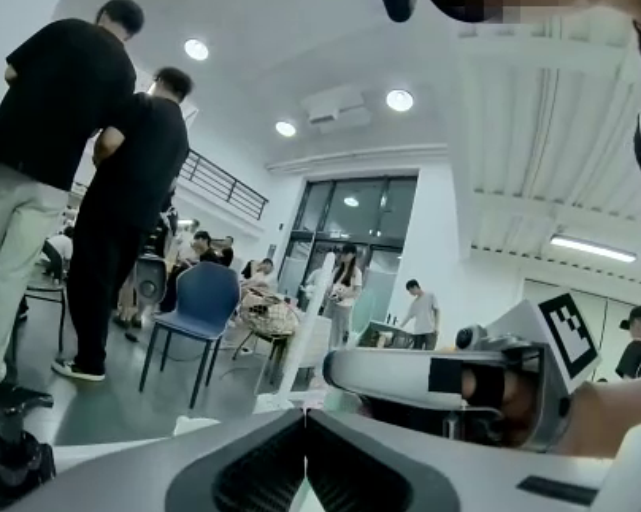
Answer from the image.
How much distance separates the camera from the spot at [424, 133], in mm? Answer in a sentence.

The z-distance from the camera to the spot at [424, 133] is 5239 mm.

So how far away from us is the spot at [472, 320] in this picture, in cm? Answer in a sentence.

The camera is separated from the spot at [472, 320] by 381.2 cm.

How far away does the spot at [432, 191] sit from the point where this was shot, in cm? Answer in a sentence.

The estimated depth of the spot at [432, 191] from the camera is 499.5 cm.

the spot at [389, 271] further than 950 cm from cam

no

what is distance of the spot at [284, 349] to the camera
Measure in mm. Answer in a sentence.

The estimated depth of the spot at [284, 349] from the camera is 1815 mm.

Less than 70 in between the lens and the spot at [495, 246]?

no

